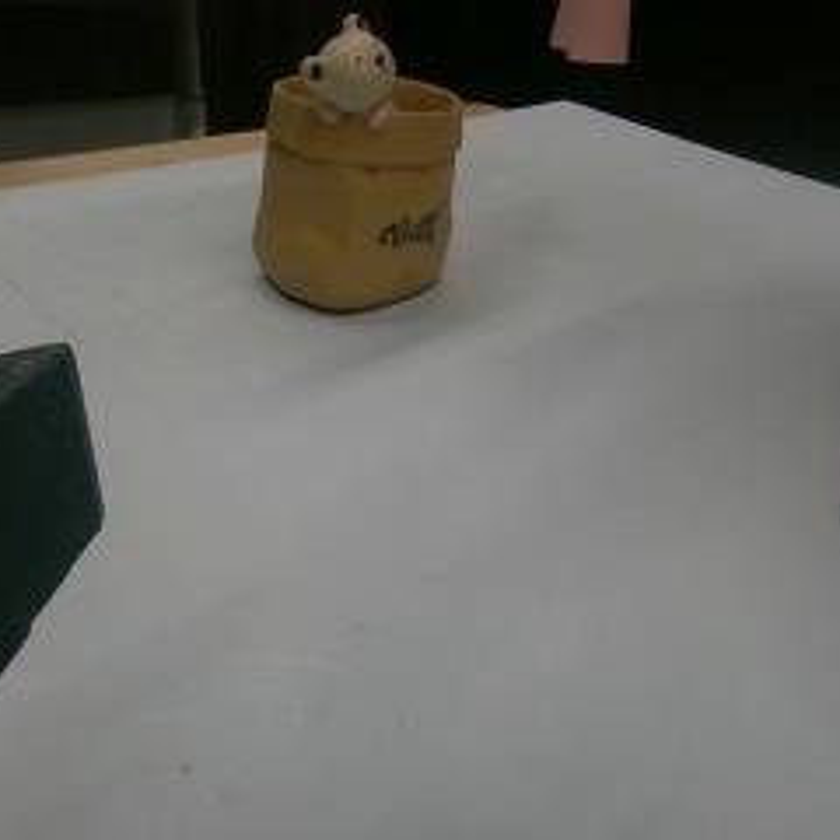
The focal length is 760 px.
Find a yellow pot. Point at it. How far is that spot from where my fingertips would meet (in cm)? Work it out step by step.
Where the fingertips would meet: at (468, 387), depth: about 10.8 cm
Yellow pot: at (355, 225), depth: about 29.0 cm
Forward = object depth - fingertip depth = 29.0 - 10.8 = 18.2 cm
Right of the fingertips: about -3.5 cm
Down from the fingertips: about -7.0 cm
Straight-line distance = sqrt(forward^2 + right^2 + down^2) = sqrt(18.2^2 + (-3.5)^2 + (-7.0)^2) = 19.8 cm
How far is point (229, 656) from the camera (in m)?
0.170
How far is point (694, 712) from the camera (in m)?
0.172
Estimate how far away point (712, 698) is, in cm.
17.6
